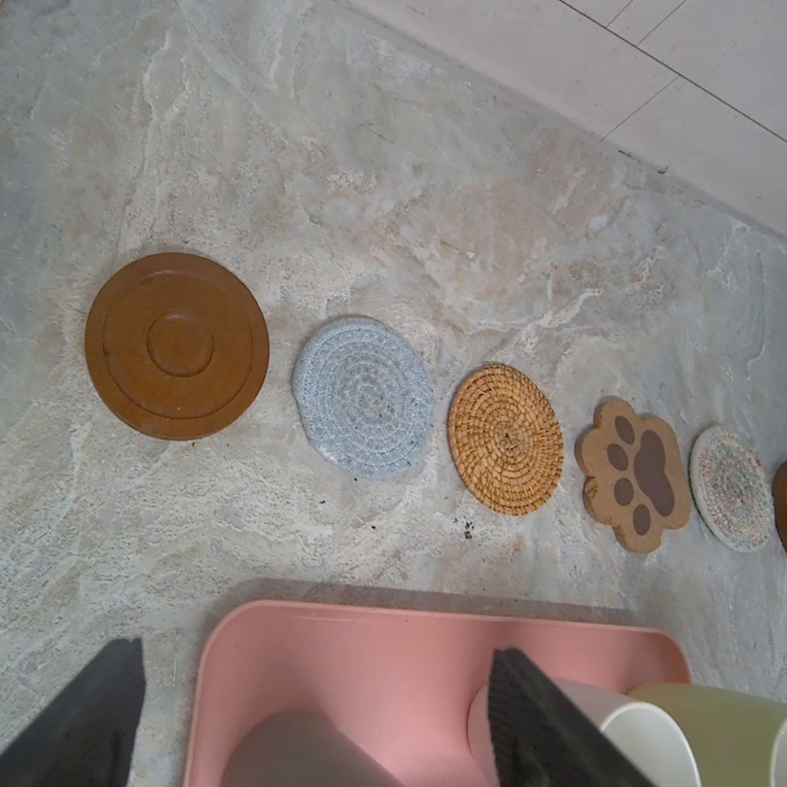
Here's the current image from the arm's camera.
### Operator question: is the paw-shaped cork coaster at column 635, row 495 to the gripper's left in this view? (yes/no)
No

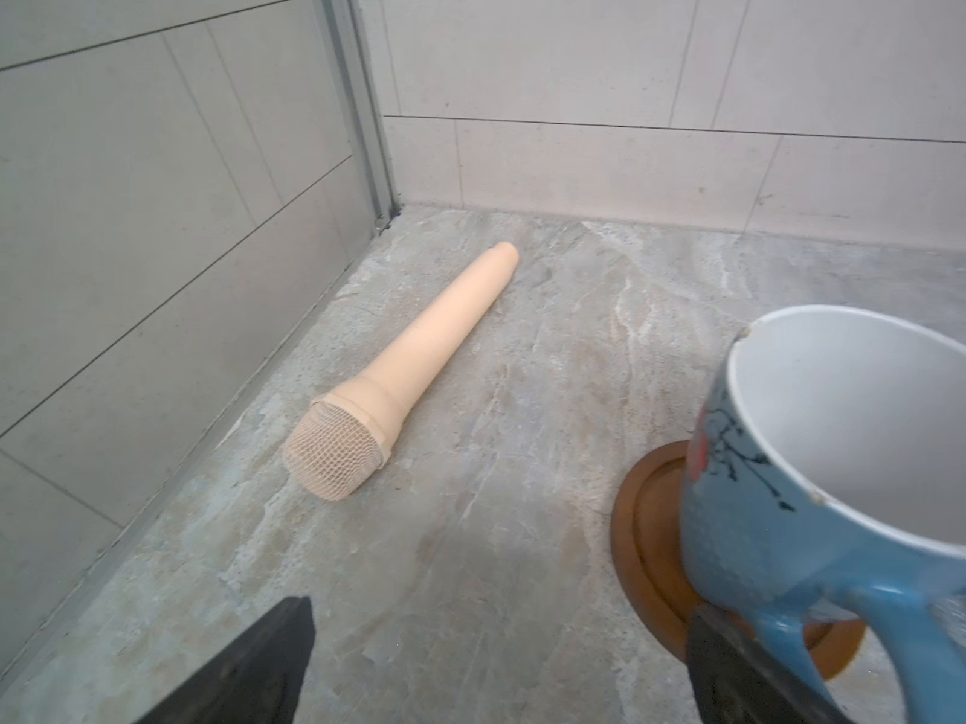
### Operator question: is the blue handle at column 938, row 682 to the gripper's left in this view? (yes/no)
No

